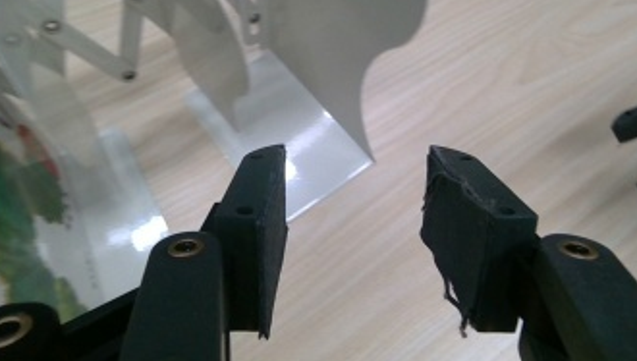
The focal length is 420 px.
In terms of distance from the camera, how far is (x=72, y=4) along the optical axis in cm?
36.9

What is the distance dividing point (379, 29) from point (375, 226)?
5.06 inches

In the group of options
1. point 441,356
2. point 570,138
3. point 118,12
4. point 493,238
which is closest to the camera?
point 493,238

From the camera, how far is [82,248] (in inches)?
10.11

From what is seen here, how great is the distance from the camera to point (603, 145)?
12.60 inches

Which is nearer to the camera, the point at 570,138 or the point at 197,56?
the point at 197,56

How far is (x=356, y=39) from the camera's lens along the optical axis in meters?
0.242

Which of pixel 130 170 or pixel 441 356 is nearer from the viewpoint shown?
pixel 441 356

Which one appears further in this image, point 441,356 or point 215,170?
point 215,170

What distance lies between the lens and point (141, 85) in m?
0.332

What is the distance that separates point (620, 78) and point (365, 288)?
292 millimetres

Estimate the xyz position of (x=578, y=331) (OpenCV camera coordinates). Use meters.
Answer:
(0.034, 0.020, 0.056)

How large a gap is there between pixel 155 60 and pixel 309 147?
153 millimetres

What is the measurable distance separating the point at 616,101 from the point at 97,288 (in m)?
0.411

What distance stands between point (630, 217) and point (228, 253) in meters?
0.320

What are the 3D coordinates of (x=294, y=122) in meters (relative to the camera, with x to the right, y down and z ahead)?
(-0.018, -0.044, 0.319)

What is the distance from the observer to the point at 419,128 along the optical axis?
0.321 meters

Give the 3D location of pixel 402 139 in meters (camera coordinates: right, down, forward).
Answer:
(0.064, -0.031, 0.316)

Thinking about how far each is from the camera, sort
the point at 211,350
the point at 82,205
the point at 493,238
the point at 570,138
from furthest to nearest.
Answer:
the point at 570,138 → the point at 82,205 → the point at 493,238 → the point at 211,350

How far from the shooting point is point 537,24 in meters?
0.379

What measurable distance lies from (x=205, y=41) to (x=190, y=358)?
20.8 cm

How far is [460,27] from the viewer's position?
373mm

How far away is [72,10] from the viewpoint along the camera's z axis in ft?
1.204
